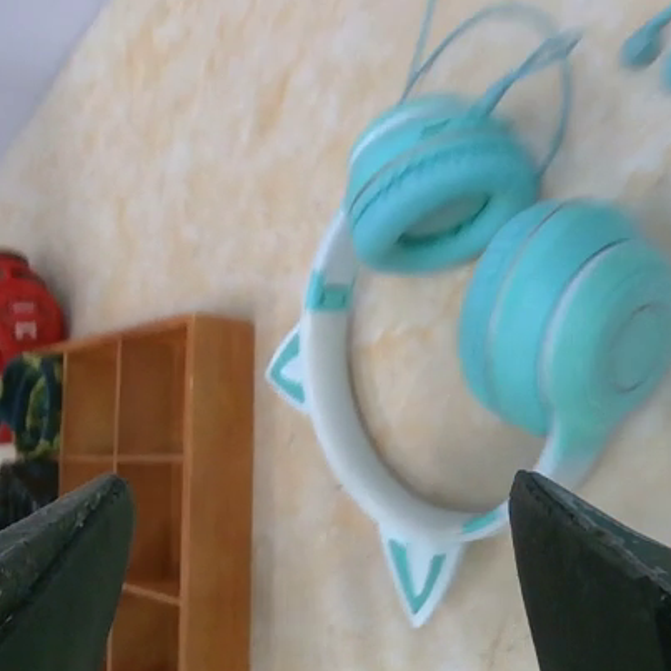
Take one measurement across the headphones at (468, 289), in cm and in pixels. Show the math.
True span ≈ 16.8 cm
Opposite edges: (371, 124), (580, 479)
Apparent span = sqrt((580 - 371)^2 + (479 - 124)^2) = 412 px
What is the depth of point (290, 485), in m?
0.433
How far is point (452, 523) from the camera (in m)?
0.330
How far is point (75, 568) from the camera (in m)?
0.114
